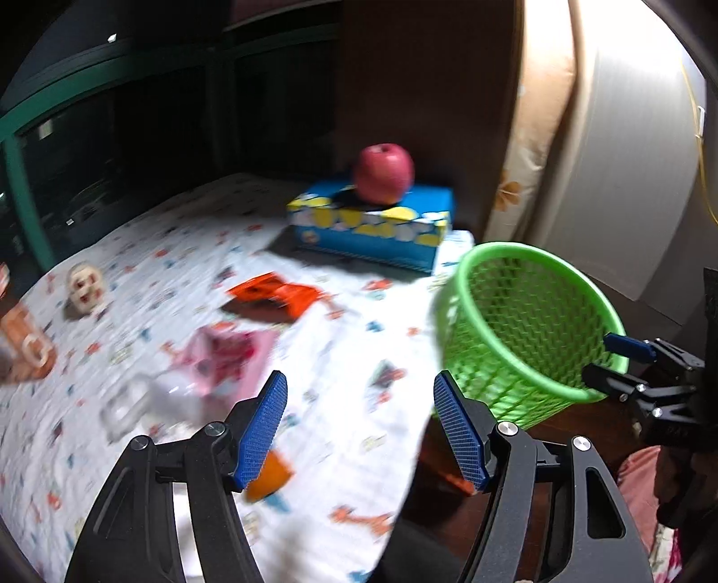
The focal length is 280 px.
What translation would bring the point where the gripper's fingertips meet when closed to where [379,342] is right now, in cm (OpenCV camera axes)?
(2.4, 0.6, 17.2)

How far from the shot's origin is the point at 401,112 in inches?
14.82

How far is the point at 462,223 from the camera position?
458 mm

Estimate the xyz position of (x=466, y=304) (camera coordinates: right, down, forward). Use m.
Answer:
(0.111, 0.000, 0.270)

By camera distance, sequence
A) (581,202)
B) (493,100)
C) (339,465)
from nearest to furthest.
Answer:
1. (339,465)
2. (493,100)
3. (581,202)

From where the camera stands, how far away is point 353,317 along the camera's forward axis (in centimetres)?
32.9

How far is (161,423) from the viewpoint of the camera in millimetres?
218

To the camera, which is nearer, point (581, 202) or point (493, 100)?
point (493, 100)

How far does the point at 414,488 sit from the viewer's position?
527mm

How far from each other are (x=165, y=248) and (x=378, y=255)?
0.426m

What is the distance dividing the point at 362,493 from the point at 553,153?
887 millimetres

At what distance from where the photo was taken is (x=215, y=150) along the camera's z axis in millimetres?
672

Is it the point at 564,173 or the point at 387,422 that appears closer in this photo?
the point at 387,422

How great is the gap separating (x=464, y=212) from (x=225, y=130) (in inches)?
28.79

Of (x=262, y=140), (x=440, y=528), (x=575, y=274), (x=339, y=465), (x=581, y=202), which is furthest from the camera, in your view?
(x=262, y=140)

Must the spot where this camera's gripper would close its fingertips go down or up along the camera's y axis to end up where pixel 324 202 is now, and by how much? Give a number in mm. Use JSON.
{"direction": "up", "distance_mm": 181}

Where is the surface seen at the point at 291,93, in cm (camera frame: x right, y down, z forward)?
(-17.2, -54.6, 54.2)

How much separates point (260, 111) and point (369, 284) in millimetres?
647

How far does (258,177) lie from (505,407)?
2.645 feet

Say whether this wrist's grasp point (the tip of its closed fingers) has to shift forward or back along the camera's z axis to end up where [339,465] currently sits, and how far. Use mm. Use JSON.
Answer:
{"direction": "forward", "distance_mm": 75}

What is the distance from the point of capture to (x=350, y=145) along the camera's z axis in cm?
45.6

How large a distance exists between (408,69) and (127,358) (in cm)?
59.7

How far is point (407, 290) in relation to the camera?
0.362m

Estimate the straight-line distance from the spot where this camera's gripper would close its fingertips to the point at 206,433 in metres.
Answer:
0.079

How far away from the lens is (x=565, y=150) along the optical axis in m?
0.486

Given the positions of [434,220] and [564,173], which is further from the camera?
[564,173]

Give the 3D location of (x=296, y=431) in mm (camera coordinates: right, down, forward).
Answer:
(-56, 115, 230)
